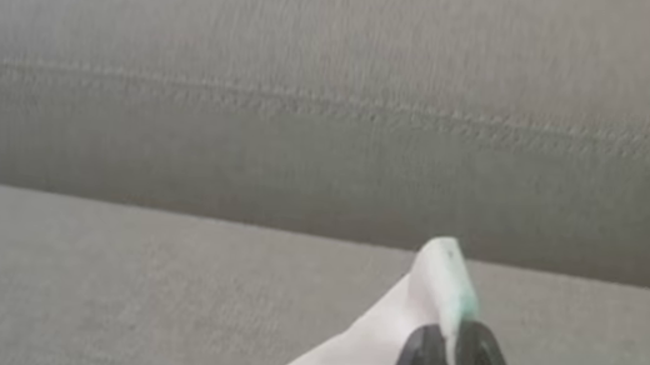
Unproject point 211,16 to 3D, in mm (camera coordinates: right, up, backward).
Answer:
(-59, 89, -378)

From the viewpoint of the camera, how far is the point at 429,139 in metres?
0.327

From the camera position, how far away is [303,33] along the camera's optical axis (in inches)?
14.21

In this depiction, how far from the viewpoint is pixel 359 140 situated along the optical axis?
336 millimetres

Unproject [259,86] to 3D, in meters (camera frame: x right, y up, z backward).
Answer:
(-0.033, 0.049, -0.351)

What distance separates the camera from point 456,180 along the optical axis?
326 mm

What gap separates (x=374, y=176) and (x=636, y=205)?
0.141 m

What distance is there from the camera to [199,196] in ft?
1.200

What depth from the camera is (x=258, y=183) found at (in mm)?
355

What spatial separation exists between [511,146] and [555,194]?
0.034 m

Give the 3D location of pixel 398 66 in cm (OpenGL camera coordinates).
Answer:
(3.9, 6.0, -34.0)

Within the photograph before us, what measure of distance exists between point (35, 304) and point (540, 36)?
276 millimetres

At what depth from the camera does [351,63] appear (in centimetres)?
34.6

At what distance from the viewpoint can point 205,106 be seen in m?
0.358

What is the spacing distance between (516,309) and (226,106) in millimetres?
218

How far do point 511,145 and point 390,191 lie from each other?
69 mm

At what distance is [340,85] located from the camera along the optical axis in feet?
1.120

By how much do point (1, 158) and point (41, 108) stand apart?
0.040 meters
